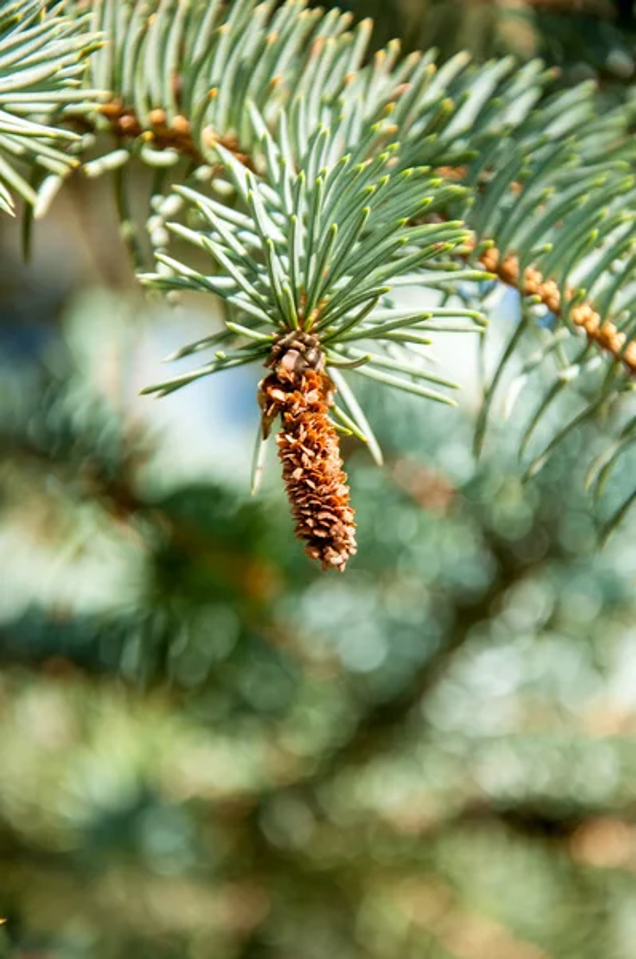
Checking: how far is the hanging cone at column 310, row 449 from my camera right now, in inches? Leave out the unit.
7.7
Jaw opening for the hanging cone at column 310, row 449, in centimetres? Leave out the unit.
0.7
